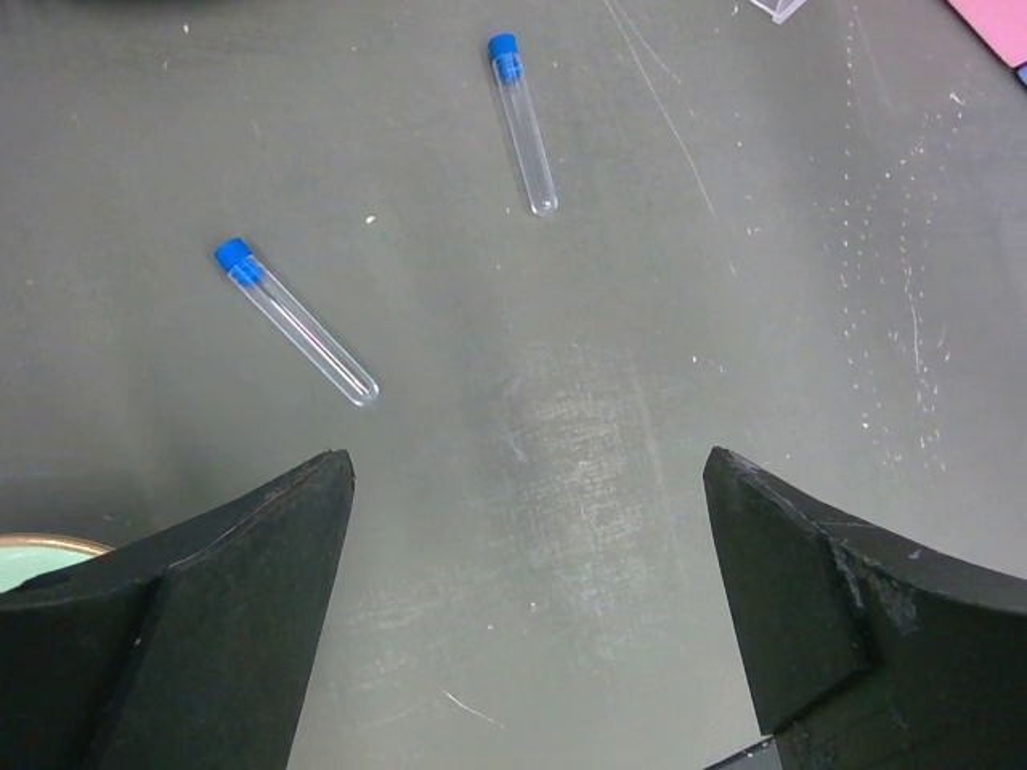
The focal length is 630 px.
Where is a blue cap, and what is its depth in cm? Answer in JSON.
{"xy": [504, 55], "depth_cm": 28.8}
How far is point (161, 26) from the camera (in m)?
0.255
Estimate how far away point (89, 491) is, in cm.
23.2
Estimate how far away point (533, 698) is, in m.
0.275
